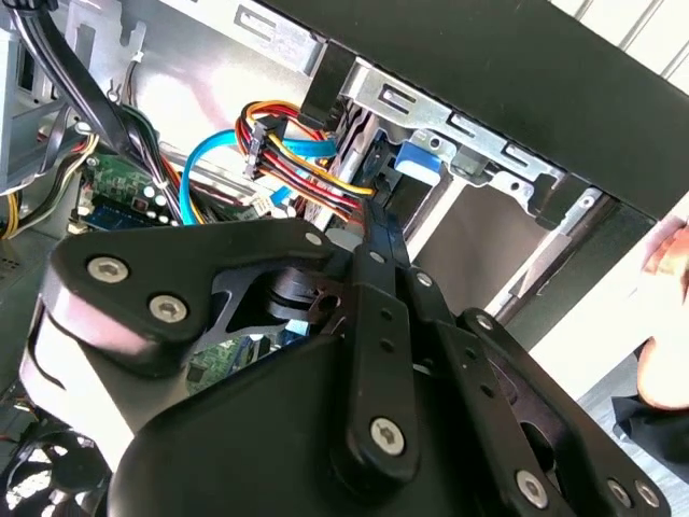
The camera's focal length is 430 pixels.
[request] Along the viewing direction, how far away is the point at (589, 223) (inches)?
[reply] 6.1 in from the camera.
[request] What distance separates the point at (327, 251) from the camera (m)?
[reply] About 0.117 m from the camera.
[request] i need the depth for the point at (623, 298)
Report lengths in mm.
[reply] About 388 mm from the camera.
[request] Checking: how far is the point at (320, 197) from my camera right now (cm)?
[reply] Close to 16.1 cm.
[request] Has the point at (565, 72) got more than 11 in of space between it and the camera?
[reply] No
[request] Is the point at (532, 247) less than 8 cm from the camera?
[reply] No
